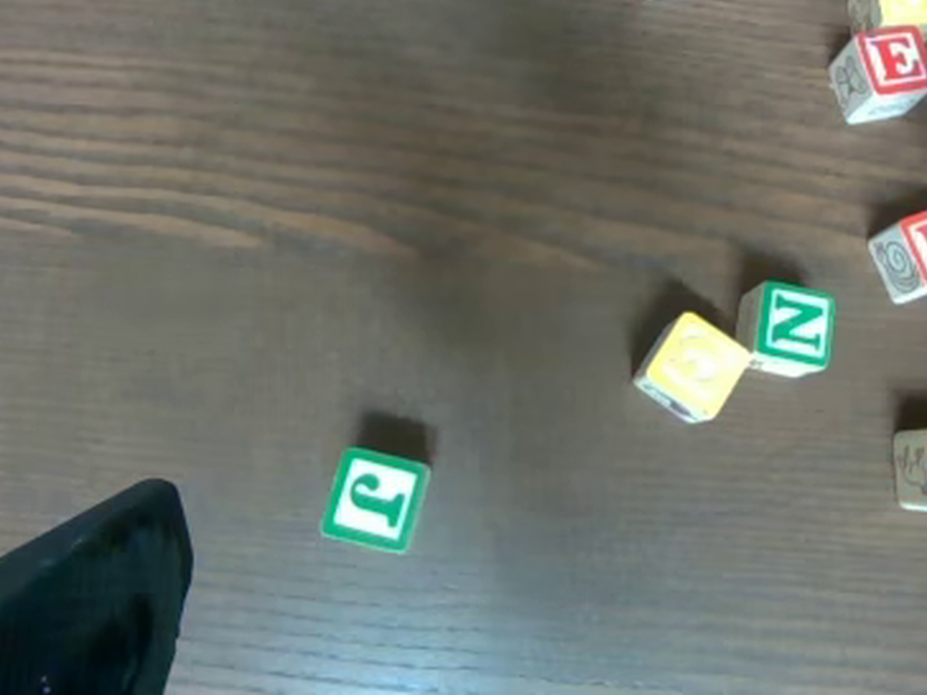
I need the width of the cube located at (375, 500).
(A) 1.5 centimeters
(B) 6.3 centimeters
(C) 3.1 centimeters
C

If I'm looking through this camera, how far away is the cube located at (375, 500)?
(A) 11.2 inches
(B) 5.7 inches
A

